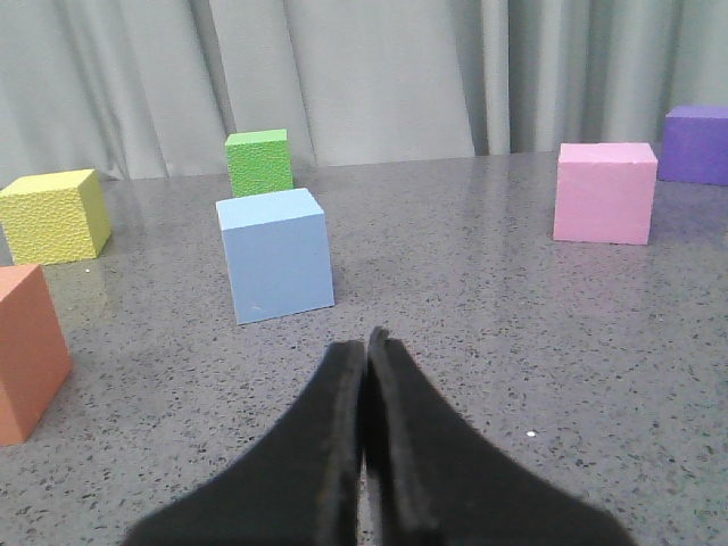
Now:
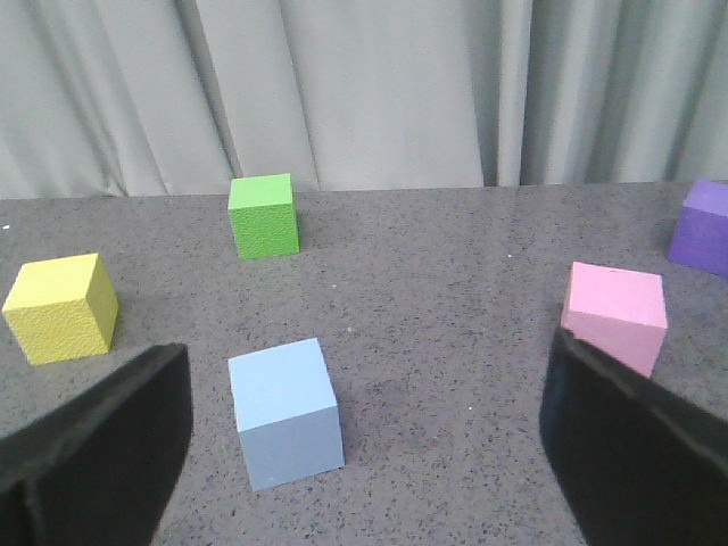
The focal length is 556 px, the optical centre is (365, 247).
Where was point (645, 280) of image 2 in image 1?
[634, 146]
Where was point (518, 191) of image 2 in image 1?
[509, 157]
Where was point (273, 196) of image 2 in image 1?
[269, 138]
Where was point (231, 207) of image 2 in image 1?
[228, 147]
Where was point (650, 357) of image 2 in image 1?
[646, 203]
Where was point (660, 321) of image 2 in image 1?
[651, 160]
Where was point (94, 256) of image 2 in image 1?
[91, 171]
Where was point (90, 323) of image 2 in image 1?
[80, 219]
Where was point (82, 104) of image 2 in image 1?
[93, 87]
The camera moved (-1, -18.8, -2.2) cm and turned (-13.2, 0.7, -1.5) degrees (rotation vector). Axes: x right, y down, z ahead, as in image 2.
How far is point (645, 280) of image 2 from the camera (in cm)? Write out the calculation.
In image 1: (634, 146)
Lens distortion: small
Corrected for the turn = (634, 146) rotated by (13.2, -0.7, 1.5) degrees = (649, 14)
Shift in y = 14 − 280 = -266 px
Pixels from centre = 14 − 247 = -233 px
Depth = (focal length × move down − pixels from centre × move ahead) / shift = (556 × (-18.8) − (-233) × (-2.2)) / (-266) = (-10452.8 − 512.6) / (-266) = -10965.4 / (-266) = 41.2 cm
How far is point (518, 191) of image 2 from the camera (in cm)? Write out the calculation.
In image 1: (509, 157)
Lens distortion: small
Corrected for the turn = (509, 157) rotated by (13.2, -0.7, 1.5) degrees = (515, 23)
Shift in y = 23 − 191 = -168 px
Pixels from centre = 23 − 247 = -224 px
Depth = (focal length × move down − pixels from centre × move ahead) / shift = (556 × (-18.8) − (-224) × (-2.2)) / (-168) = (-10452.8 − 492.8) / (-168) = -10945.6 / (-168) = 65.2 cm
